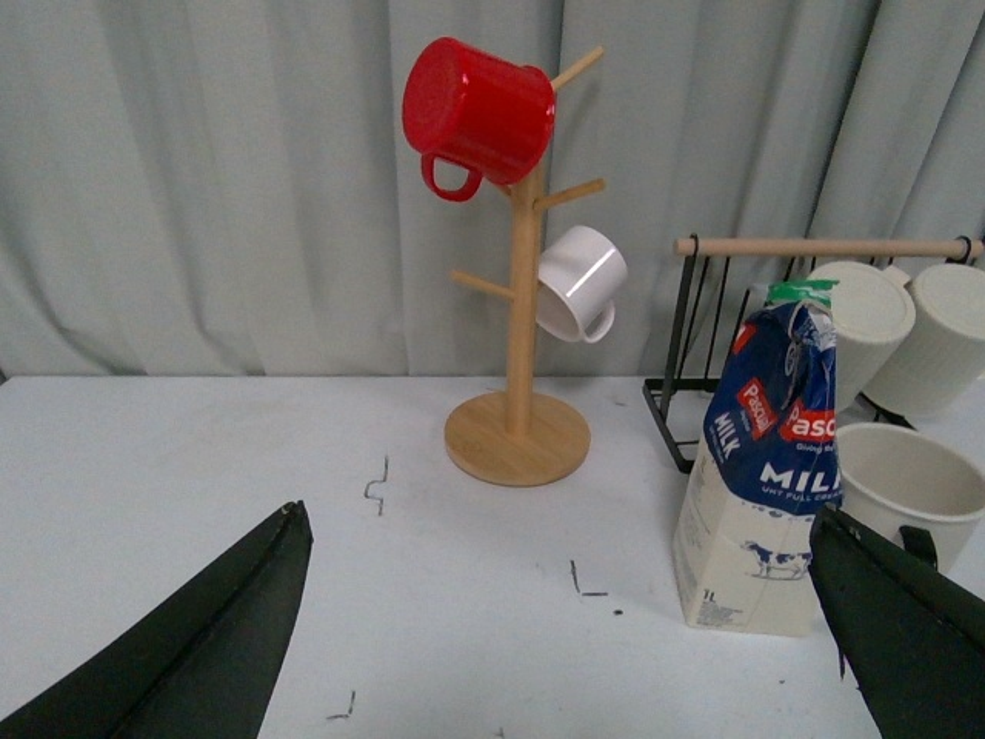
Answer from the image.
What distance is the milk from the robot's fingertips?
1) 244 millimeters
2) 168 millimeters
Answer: 1)
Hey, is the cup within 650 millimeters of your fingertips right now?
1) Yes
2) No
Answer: 1)
